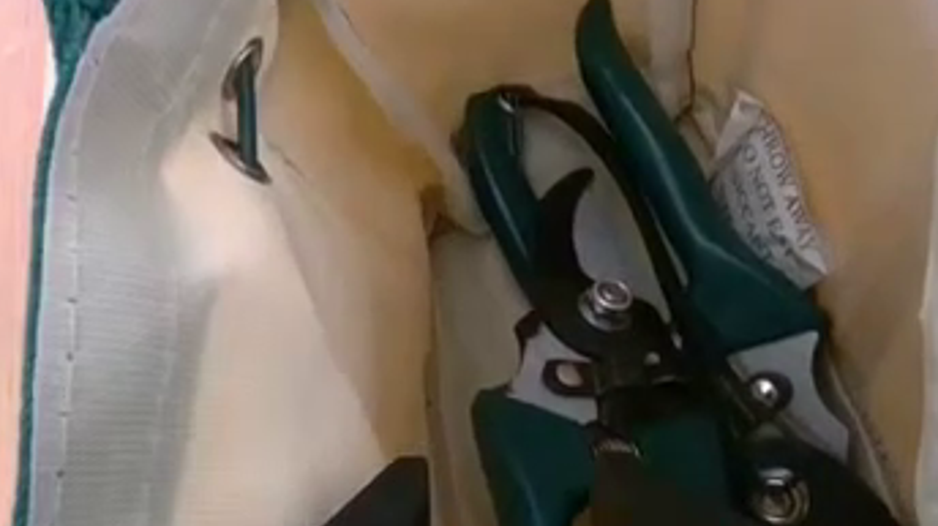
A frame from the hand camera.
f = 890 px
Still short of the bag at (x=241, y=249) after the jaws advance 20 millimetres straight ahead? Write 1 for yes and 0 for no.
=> 0
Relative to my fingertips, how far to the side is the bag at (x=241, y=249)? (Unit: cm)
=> left 3.2 centimetres
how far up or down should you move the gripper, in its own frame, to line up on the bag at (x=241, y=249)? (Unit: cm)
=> up 2.8 centimetres
